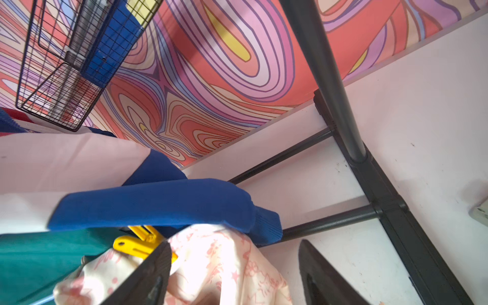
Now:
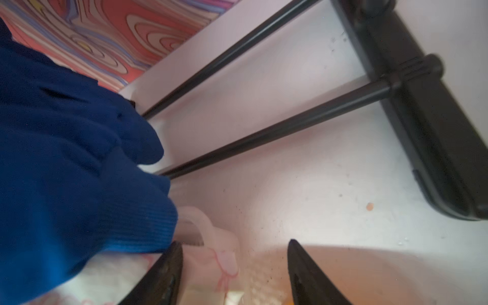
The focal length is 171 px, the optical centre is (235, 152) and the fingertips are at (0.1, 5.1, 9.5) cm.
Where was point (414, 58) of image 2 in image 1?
[387, 195]
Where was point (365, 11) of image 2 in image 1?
[352, 158]
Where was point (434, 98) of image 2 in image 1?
[404, 227]
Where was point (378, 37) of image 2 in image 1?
[363, 176]
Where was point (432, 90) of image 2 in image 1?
[402, 221]
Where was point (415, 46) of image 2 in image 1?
[388, 187]
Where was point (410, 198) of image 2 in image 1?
[412, 301]
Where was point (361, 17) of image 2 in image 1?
[351, 161]
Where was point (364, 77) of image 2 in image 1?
[363, 197]
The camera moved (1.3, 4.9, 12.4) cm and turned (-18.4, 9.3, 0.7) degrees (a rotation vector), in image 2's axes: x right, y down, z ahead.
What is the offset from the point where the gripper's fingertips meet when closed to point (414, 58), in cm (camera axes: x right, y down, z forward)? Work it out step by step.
Same point in image 1: (387, 195)
Lens distortion: small, but non-square pixels can throw off triangulation
Depth ≈ 15.1 cm
Right of the camera ≈ 15.8 cm
Down from the camera ≈ -7.8 cm
From the fingertips = (right, down, depth) − fingertips = (15.8, -7.8, 15.1) − (0.1, 5.1, 9.5) = (15.7, -12.9, 5.6) cm
Would closing now pinch that exact spot? no
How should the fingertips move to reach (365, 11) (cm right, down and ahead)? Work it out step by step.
Same point in image 1: (352, 158)
Lens distortion: small, but non-square pixels can throw off triangulation
Depth ≈ 17.6 cm
Right of the camera ≈ 13.5 cm
Down from the camera ≈ -13.6 cm
From the fingertips = (right, down, depth) − fingertips = (13.5, -13.6, 17.6) − (0.1, 5.1, 9.5) = (13.4, -18.7, 8.1) cm
Would closing now pinch that exact spot? no
